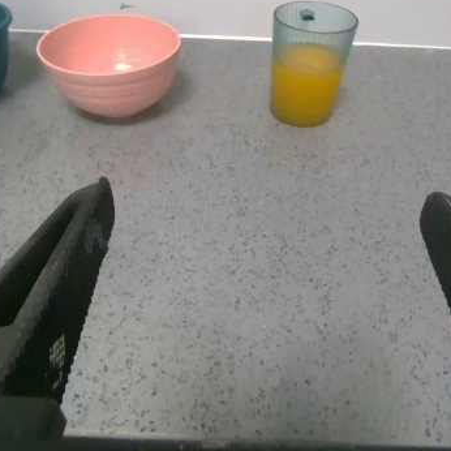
To set a cup down as far from the orange liquid as possible, which side of the image should it go on, right or left?
Answer: Left.
When the orange liquid is dragged toward the photo's centre, which side of it trails, right or left?
Answer: Right.
